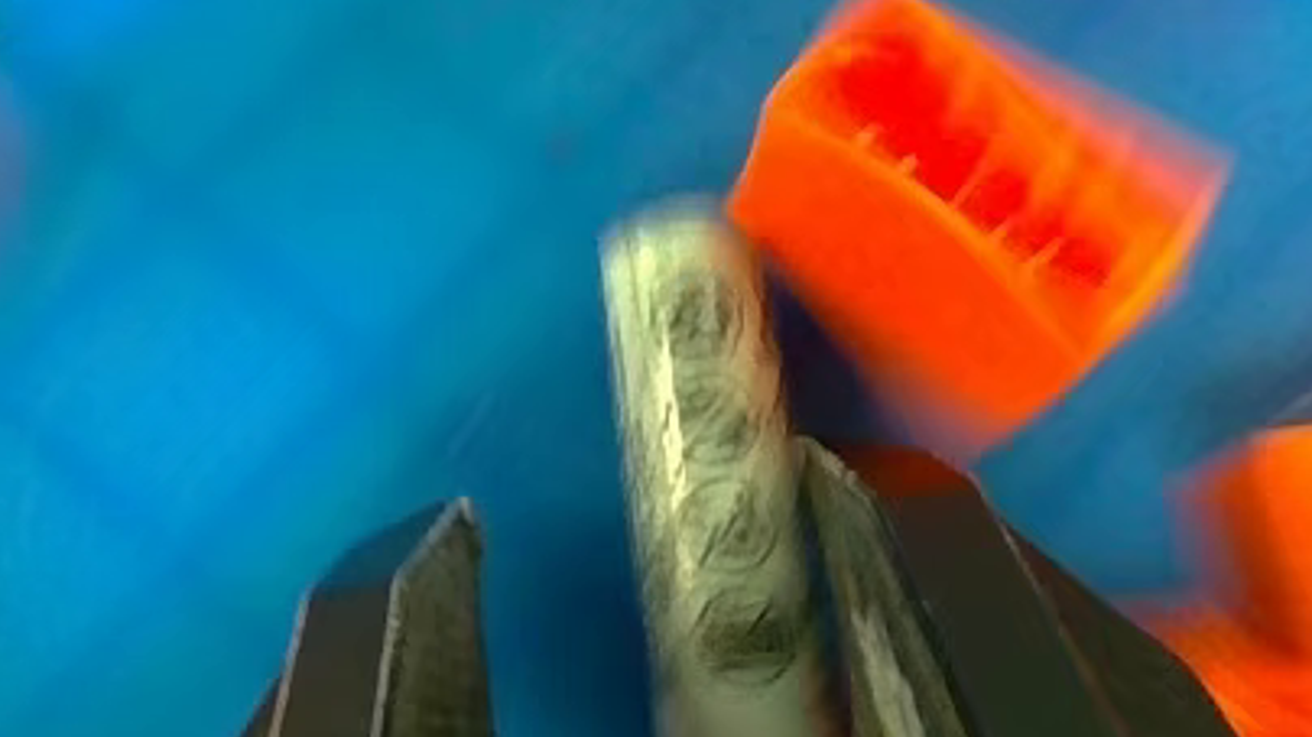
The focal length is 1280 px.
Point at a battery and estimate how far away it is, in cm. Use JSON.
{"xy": [745, 735], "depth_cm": 10.2}
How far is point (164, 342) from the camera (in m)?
0.130
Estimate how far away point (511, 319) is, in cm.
12.8
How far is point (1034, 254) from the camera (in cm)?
9.9
